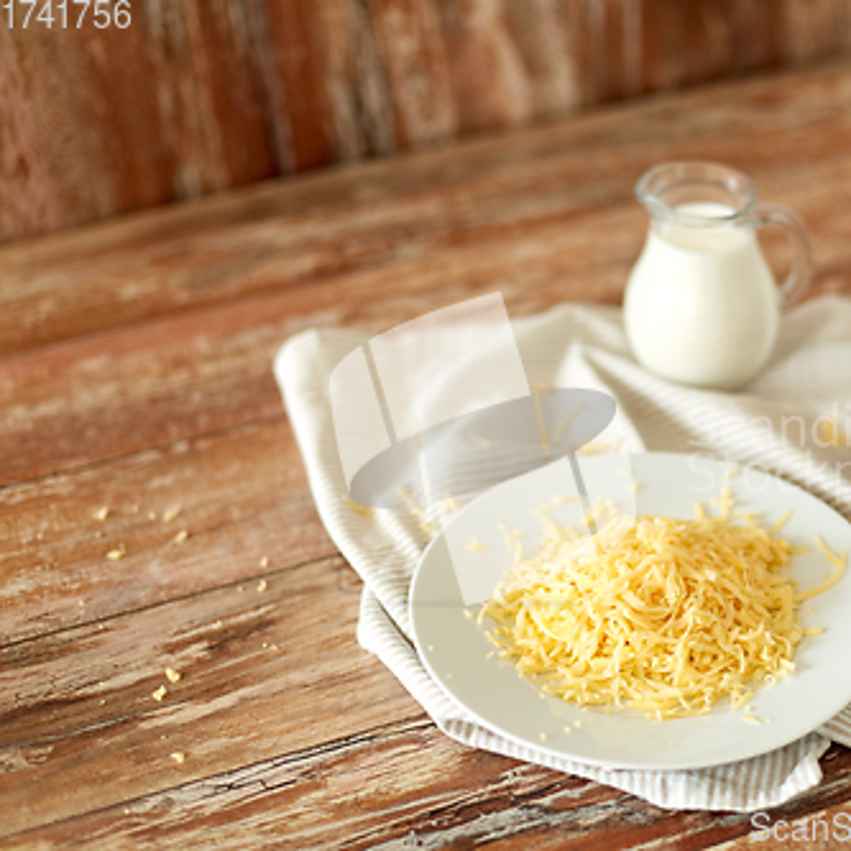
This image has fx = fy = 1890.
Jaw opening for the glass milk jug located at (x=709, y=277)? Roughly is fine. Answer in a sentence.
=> The breadth of the glass milk jug located at (x=709, y=277) is about 9 centimetres.
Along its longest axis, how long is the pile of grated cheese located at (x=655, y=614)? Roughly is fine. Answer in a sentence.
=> Along its longest axis, the pile of grated cheese located at (x=655, y=614) measures 15 centimetres.
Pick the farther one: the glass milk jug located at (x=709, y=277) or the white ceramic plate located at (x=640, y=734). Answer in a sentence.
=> Of the two, the glass milk jug located at (x=709, y=277) and the white ceramic plate located at (x=640, y=734), the farther is the glass milk jug.
